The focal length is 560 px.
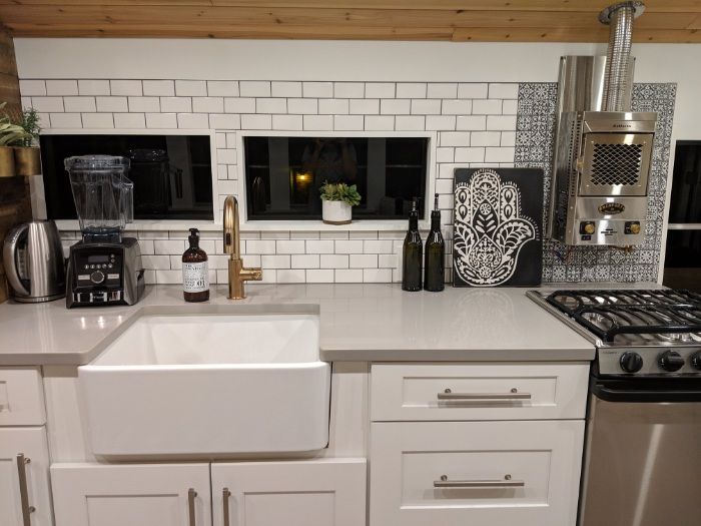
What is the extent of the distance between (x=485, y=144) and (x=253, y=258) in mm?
1011

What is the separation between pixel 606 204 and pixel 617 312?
47 centimetres

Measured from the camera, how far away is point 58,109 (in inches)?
81.2

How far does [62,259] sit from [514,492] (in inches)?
67.1

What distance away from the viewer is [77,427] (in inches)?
61.2

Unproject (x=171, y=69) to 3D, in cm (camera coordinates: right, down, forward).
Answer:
(-66, -71, 205)

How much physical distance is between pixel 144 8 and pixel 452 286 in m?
1.49

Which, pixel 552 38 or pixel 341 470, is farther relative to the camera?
pixel 552 38

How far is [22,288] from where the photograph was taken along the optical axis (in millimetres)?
1917

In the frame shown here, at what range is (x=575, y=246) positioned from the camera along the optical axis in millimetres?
2262

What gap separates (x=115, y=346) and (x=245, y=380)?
18.8 inches

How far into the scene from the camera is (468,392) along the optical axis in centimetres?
158

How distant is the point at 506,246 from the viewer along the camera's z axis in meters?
2.20

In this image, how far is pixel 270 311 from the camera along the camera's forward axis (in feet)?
6.53

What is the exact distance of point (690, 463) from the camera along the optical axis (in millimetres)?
1563

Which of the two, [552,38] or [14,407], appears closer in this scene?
[14,407]

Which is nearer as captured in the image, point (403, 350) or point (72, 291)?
point (403, 350)

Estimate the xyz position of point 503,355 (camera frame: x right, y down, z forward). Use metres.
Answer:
(0.42, 0.26, 1.55)

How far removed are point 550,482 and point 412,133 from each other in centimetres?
130

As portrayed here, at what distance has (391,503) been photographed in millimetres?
1635

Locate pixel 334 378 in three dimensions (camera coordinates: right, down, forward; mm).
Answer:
(-44, 326, 1579)
